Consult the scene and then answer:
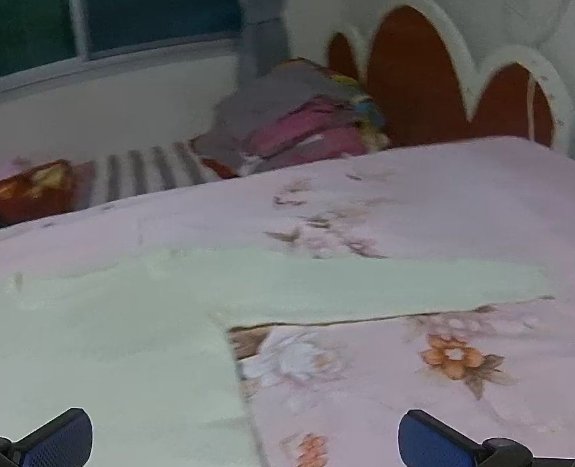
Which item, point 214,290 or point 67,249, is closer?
point 214,290

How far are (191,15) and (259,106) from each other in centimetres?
66.8

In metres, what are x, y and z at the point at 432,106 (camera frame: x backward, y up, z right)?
(-1.503, 0.443, 0.497)

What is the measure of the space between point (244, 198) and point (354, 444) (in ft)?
1.583

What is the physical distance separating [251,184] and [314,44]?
1616 millimetres

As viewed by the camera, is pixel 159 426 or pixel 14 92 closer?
pixel 159 426

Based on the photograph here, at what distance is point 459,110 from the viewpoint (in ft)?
4.533

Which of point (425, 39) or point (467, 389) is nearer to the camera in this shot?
point (467, 389)

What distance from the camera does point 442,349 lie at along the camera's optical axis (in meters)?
0.409

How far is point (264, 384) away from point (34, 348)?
9.76 inches

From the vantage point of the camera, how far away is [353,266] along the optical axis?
547 millimetres

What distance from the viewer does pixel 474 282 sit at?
0.503 metres

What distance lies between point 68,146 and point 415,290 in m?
1.924

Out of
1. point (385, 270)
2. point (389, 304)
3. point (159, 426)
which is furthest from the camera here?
point (385, 270)

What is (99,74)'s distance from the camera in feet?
6.319

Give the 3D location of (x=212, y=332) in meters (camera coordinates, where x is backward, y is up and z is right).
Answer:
(-0.443, -0.096, -0.073)

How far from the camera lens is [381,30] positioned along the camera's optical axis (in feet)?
5.507

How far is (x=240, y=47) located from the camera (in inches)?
82.09

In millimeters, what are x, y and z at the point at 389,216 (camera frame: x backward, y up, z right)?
(-663, 26, 146)

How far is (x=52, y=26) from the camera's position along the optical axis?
5.867 feet

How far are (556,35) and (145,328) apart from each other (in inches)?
47.02

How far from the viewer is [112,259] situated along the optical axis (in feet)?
1.912

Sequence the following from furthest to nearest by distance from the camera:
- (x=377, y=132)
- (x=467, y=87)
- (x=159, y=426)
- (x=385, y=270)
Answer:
1. (x=377, y=132)
2. (x=467, y=87)
3. (x=385, y=270)
4. (x=159, y=426)
